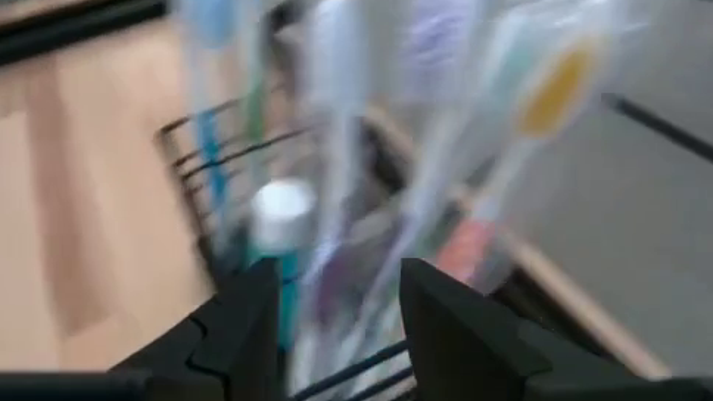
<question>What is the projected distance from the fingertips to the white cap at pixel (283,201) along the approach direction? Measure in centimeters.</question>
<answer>Estimated 8.5 centimeters.</answer>
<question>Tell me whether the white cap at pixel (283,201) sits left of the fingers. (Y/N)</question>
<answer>Y</answer>
